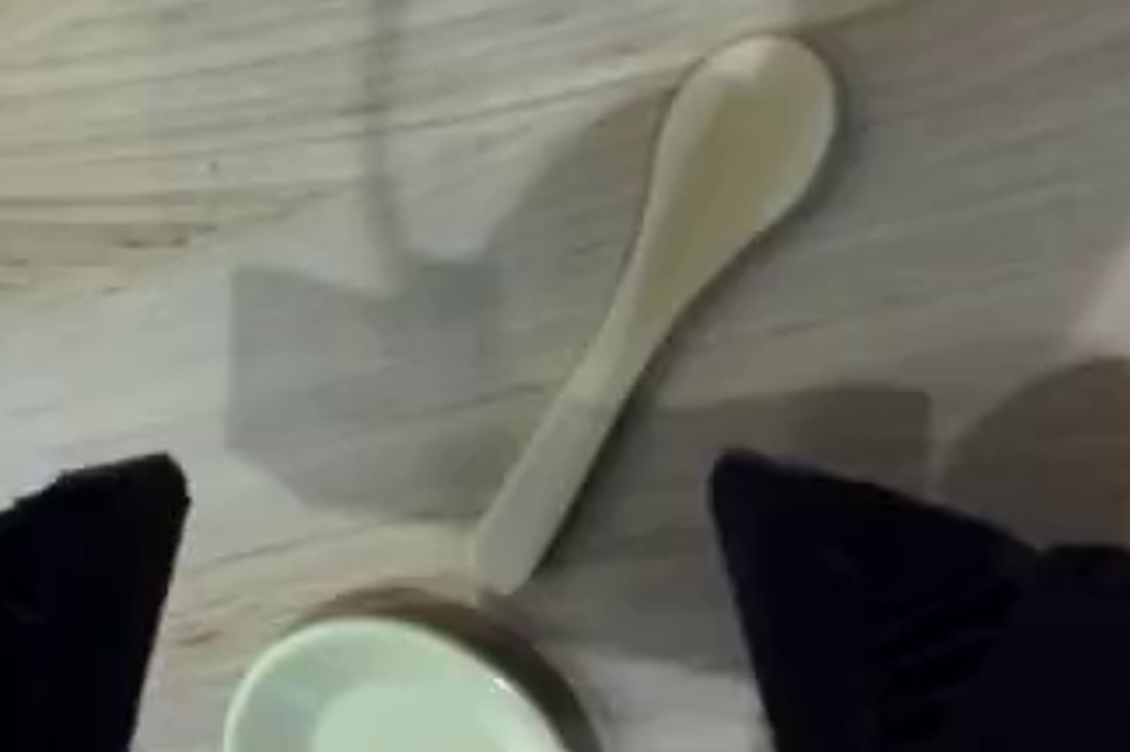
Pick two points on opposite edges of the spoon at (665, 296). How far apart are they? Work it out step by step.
True size ≈ 10.7 cm
Opposite edges: (523, 581), (792, 43)
Apparent size = √((792 − 523)² + (581 − 43)²) = 602 px
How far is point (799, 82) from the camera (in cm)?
20.0
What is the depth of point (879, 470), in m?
0.214
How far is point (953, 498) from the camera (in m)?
0.211
